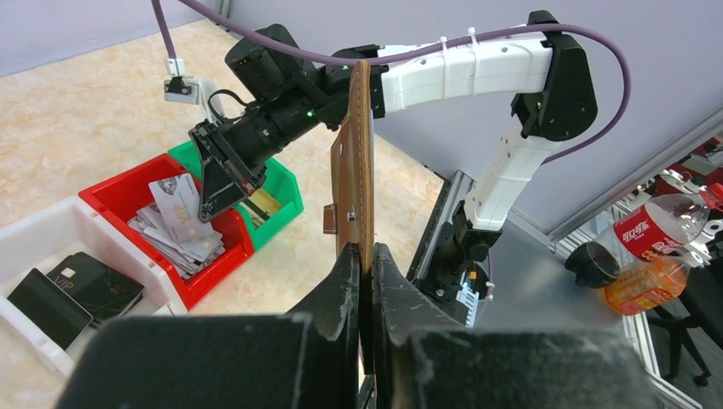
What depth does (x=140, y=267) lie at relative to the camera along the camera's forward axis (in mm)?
410

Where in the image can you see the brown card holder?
[350,162]

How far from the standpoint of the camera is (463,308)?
0.67 metres

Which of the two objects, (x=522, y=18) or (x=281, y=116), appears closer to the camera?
(x=281, y=116)

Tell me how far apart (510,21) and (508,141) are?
0.36 meters

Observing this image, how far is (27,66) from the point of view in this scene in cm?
59.0

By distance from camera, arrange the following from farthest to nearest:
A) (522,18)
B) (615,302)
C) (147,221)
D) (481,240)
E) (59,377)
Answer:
(615,302), (522,18), (481,240), (147,221), (59,377)

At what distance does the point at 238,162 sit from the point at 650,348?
3.255ft

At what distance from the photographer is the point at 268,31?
36.4 cm

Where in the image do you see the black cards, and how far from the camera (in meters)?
(93, 285), 0.413 meters

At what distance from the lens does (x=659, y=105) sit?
70.1 centimetres

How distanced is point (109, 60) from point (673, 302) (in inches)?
120.78

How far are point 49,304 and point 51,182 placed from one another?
0.19m

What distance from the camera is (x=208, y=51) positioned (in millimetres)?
815

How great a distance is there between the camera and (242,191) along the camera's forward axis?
440mm

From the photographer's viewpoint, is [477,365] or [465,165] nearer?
[477,365]

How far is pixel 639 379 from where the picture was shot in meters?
0.04

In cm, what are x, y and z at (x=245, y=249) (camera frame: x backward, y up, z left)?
(-51.2, -6.2, 17.0)

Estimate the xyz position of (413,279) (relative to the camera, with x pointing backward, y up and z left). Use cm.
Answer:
(-67.3, -13.6, -8.3)
